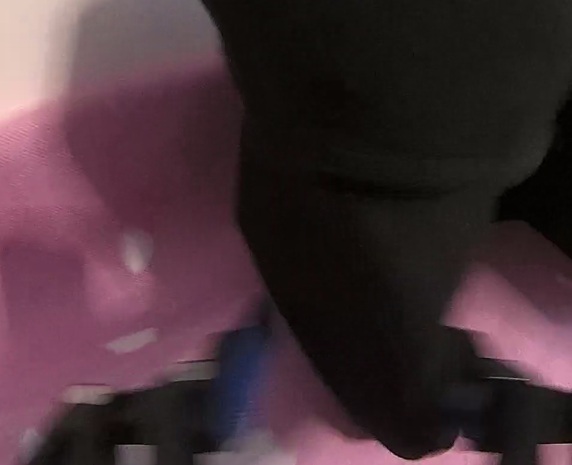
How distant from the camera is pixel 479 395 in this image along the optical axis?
0.241ft

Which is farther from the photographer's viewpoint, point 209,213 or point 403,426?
point 209,213

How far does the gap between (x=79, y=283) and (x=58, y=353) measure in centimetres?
3.9

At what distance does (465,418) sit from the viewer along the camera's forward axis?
75mm

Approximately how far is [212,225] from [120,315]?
0.237 feet

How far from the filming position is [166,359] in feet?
0.539

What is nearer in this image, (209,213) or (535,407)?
(535,407)

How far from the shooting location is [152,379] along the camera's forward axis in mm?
157

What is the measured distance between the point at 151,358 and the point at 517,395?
15.4 cm

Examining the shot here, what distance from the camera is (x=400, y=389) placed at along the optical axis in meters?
0.082

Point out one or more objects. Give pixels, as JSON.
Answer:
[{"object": "pink bedspread", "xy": [46, 242]}, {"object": "black garment", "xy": [375, 92]}]

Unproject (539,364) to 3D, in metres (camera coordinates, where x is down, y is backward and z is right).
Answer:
(0.077, -0.160, 0.137)

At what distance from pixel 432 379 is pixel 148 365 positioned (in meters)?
0.133

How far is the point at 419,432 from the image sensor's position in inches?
3.38

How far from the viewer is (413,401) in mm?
82

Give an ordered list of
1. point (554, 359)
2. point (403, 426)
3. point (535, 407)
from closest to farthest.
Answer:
point (535, 407) → point (403, 426) → point (554, 359)

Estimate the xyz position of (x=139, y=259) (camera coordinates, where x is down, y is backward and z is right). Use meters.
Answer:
(0.015, -0.189, -0.079)

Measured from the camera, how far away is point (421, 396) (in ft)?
0.264
